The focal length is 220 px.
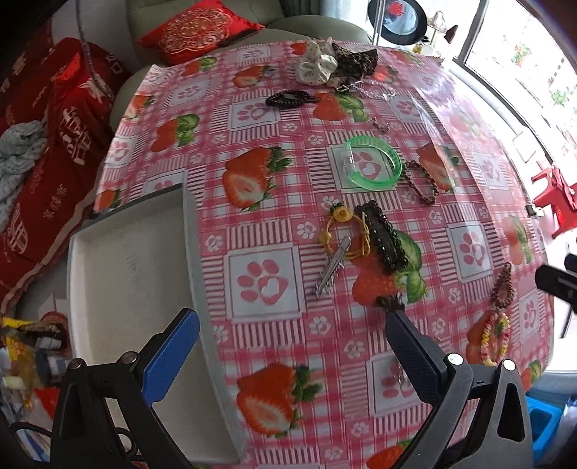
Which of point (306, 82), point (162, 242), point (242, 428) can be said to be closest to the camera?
point (242, 428)

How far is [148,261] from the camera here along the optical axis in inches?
8.54

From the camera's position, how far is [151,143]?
28.0 cm

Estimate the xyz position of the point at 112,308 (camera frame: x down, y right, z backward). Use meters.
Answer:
(0.076, -0.220, -0.201)

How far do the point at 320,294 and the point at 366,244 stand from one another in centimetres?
6.7

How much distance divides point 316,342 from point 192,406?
0.490 ft

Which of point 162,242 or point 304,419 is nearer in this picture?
point 304,419

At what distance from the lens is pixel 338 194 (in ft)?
0.77

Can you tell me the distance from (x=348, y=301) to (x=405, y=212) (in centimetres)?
12.1

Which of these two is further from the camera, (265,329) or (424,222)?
(424,222)

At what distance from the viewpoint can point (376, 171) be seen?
0.24 metres

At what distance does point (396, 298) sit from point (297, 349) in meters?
0.10

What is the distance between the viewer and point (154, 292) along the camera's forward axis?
206mm

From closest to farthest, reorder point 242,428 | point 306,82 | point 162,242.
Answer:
point 242,428 → point 162,242 → point 306,82

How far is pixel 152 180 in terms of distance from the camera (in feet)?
0.84

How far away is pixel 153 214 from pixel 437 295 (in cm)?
33.9

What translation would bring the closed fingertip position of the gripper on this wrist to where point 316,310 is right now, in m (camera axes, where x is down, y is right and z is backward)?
(0.025, 0.024, -0.071)

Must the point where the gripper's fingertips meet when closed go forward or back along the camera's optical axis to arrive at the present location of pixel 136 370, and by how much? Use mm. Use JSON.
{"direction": "back", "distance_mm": 71}

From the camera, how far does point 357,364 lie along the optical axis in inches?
7.27

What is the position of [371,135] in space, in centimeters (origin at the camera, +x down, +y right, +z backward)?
(-15.1, 10.9, -26.1)

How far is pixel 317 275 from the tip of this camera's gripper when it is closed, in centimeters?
8.5

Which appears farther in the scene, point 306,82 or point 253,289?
point 306,82

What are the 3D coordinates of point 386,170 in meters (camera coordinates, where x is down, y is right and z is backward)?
(-0.093, 0.117, -0.243)

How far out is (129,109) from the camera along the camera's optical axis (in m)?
0.29

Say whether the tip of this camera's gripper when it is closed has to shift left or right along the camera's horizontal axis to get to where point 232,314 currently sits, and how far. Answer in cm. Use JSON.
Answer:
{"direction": "left", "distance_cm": 5.7}

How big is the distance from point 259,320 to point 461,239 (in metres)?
0.25

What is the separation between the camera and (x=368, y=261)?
213 mm
